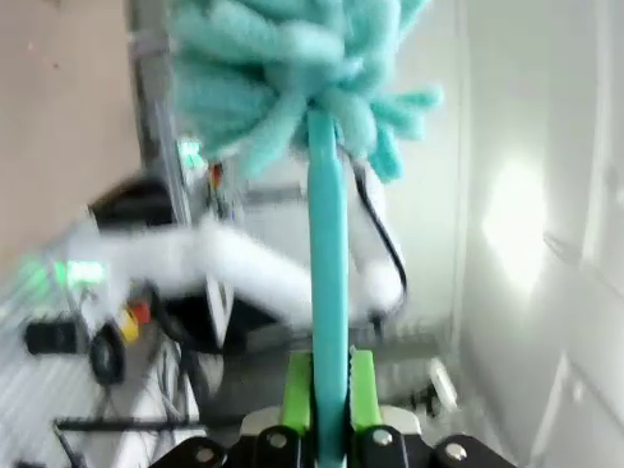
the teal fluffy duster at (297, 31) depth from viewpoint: 0.4 ft.
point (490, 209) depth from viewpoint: 10.4 ft.
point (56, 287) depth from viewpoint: 2.8 ft.
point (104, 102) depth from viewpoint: 2.7 ft.
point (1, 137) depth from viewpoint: 1.6 ft.
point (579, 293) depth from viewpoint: 6.9 ft.
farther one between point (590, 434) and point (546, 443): Point (546, 443).
